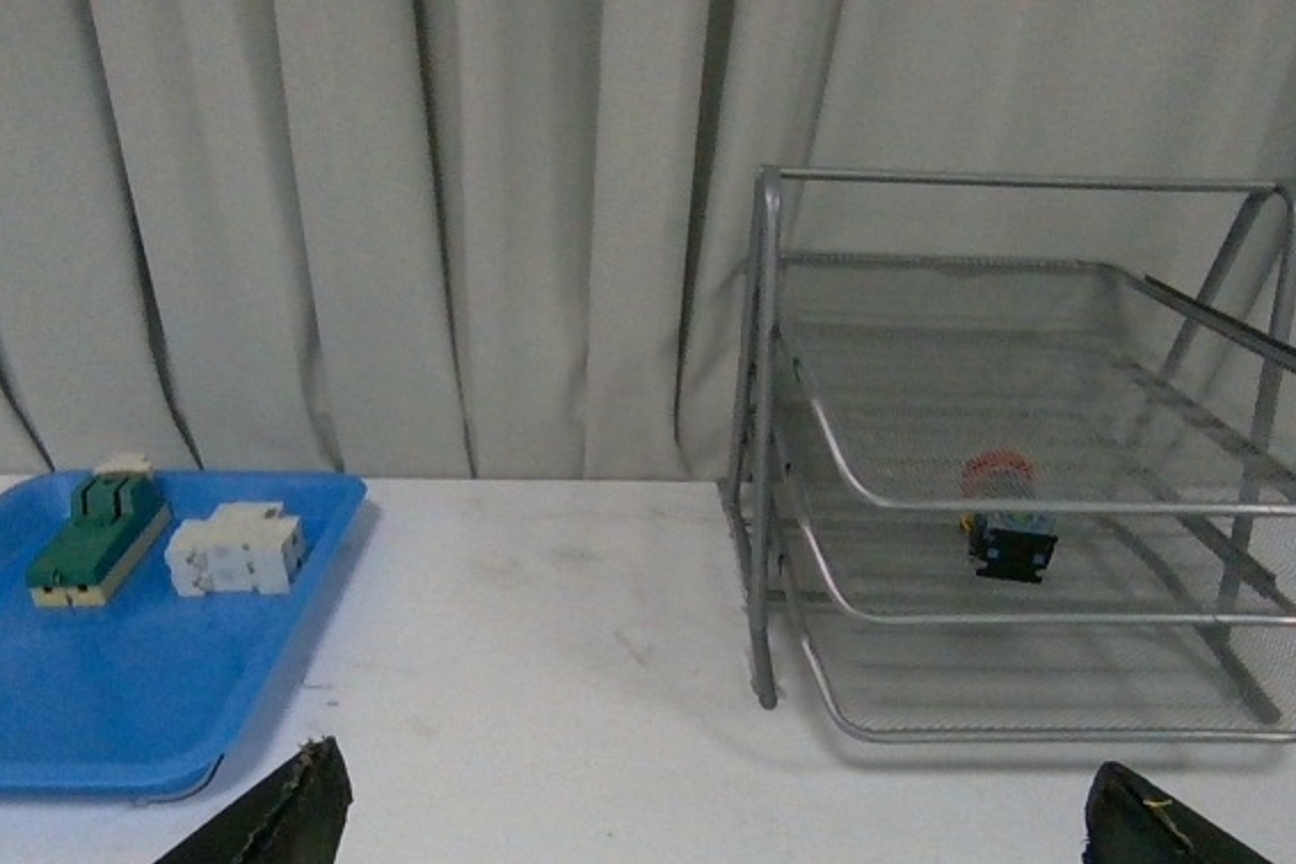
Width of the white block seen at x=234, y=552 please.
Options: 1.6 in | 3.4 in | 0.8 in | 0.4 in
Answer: 3.4 in
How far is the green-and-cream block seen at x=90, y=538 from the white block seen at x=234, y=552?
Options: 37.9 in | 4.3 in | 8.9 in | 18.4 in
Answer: 4.3 in
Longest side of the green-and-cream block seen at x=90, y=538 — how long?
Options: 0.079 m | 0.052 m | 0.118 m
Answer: 0.118 m
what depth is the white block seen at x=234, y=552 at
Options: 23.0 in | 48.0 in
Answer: 23.0 in
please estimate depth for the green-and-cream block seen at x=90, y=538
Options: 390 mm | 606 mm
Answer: 606 mm
